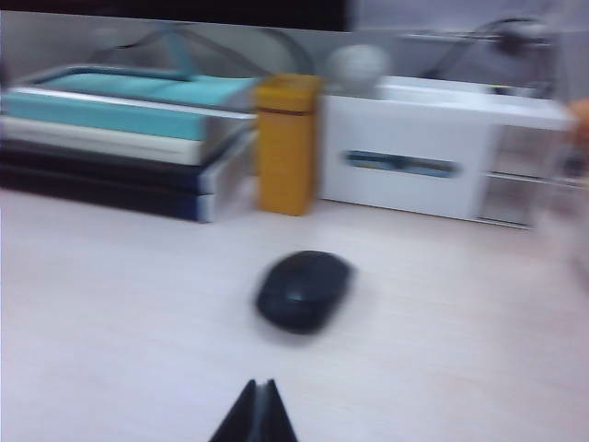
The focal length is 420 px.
Between the spot at x=309, y=282 and the spot at x=429, y=25, what's closest to the camera?
The spot at x=309, y=282
How much distance separates the camera from the spot at x=537, y=122? A rough figure will do.
Approximately 15 inches
How far does the camera sit from the spot at x=99, y=69? A rough figure will do.
Approximately 23 inches
Determine the distance from the spot at x=309, y=282 to the spot at x=99, y=69. A rough figure will do.
Approximately 18 inches
Depth estimate for the spot at x=332, y=273, please. A rough figure will do.
Approximately 13 inches
The spot at x=291, y=324 — depth? A rough figure will do.
Approximately 12 inches
